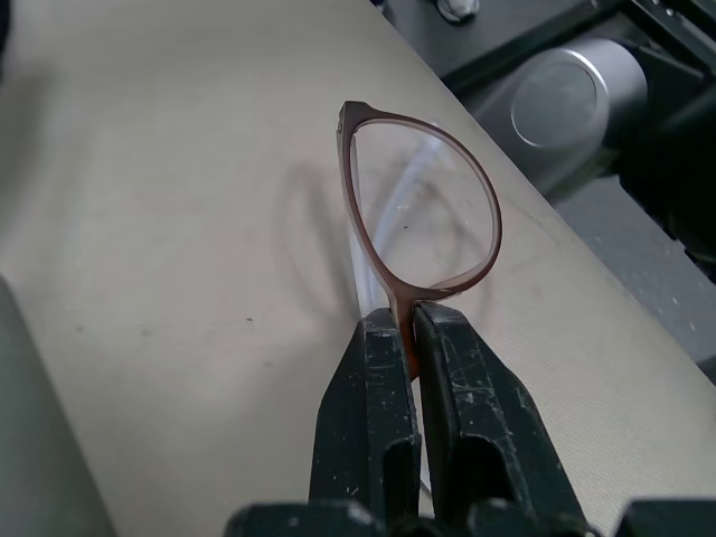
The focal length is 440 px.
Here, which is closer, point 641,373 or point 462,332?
point 462,332

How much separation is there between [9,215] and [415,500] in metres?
0.159

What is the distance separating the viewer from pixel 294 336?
0.125m

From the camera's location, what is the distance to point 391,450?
61 millimetres

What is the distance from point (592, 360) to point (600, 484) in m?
0.033

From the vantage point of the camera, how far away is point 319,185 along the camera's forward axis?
0.487 feet

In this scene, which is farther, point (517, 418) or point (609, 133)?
point (609, 133)

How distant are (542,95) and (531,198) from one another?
6.58 inches

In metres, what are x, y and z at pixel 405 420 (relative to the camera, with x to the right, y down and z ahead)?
(0.007, 0.022, 0.065)

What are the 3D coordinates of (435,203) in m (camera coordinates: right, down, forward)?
(0.025, -0.022, 0.140)

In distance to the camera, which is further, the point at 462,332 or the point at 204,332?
the point at 204,332

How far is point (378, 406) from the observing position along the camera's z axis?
66 mm

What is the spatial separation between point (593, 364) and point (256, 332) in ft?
0.317

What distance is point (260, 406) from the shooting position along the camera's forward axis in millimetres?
116

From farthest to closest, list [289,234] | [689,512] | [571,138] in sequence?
[571,138] > [289,234] > [689,512]

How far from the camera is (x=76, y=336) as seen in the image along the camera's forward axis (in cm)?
12.6

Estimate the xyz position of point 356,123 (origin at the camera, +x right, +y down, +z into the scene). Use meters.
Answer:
(0.000, -0.043, 0.127)

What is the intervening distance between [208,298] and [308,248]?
0.109ft

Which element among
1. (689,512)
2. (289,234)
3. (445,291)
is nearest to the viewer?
(689,512)

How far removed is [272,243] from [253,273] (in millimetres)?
12

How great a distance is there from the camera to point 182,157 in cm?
15.5

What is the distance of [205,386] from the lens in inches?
4.67

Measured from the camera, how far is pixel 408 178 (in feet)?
0.467
